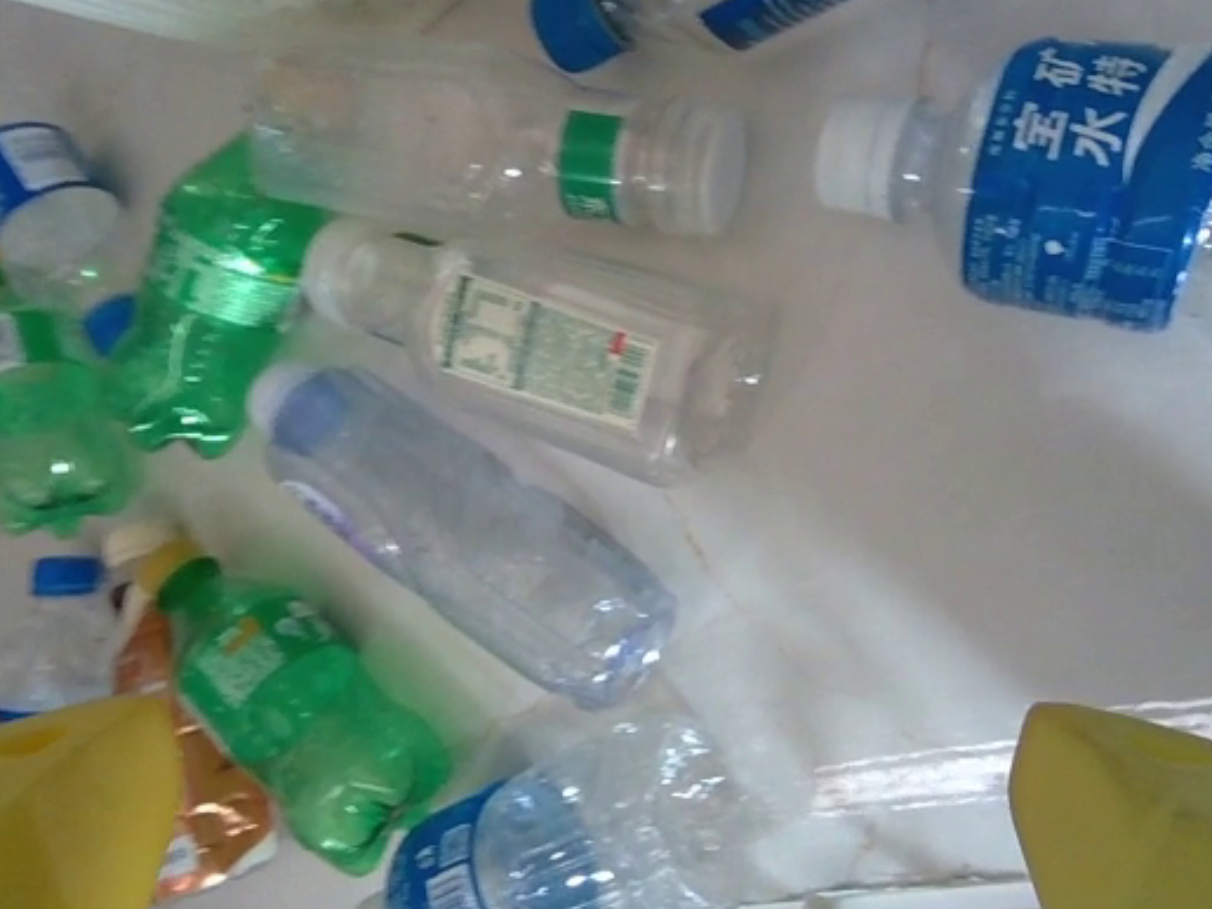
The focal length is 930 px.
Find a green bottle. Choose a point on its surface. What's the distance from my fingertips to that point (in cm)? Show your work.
Where the fingertips would meet: pixel (597, 747), depth ≈ 9.4 cm
Green bottle: pixel (349, 764), depth ≈ 34.4 cm
Forward = object depth - fingertip depth = 34.4 - 9.4 = 25.0 cm
Right of the fingertips ≈ -8.9 cm
Down from the fingertips ≈ 9.6 cm
Total distance = √(forward² + right² + down²) = √(25.0² + (-8.9)² + 9.6²) = 28.2 cm
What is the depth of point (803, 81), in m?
0.283
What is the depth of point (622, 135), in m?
0.268
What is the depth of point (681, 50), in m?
0.302
